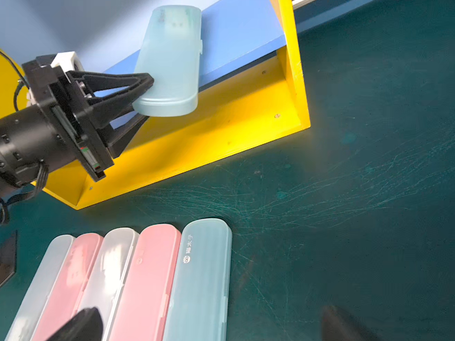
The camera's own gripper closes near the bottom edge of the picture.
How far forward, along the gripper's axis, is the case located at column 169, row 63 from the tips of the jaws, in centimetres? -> Approximately 24.4 cm
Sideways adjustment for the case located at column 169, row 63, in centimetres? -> Left: 4.5 cm
